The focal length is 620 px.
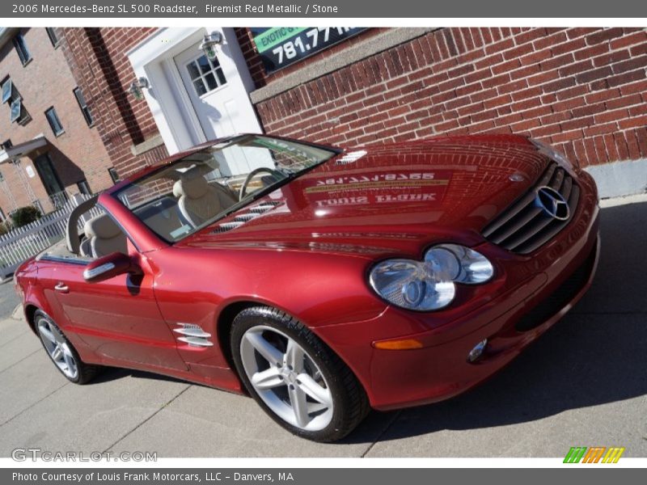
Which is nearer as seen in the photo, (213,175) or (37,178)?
(213,175)

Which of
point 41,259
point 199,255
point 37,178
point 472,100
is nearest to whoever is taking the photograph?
point 199,255

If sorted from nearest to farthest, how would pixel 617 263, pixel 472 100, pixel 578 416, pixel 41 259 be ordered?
pixel 578 416 → pixel 617 263 → pixel 41 259 → pixel 472 100

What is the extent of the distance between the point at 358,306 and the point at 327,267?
0.69 feet

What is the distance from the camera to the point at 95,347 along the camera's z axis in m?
4.06

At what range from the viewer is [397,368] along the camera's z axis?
2.39 metres

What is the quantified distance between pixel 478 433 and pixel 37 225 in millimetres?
13676

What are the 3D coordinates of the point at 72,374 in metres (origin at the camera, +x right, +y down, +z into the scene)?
(-1.95, 1.03, 4.78)

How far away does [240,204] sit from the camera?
11.7 ft

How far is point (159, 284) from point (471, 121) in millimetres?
3671

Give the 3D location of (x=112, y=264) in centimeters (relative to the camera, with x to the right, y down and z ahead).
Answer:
(-107, 11, 312)

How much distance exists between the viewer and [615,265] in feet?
11.6

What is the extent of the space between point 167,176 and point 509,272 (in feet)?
7.69

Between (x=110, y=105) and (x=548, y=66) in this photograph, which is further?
(x=110, y=105)

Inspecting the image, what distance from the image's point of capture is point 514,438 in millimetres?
2434

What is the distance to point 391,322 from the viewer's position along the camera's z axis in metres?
2.32

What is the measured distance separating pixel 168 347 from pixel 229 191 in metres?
1.07

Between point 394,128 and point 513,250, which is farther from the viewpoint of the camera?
point 394,128

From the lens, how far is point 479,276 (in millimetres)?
2387

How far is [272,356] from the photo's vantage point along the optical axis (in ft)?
9.09

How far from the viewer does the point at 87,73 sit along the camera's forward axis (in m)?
9.90

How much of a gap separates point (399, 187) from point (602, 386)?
1.25 metres

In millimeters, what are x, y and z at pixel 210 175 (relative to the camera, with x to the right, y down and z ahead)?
(-719, -425, 3922)
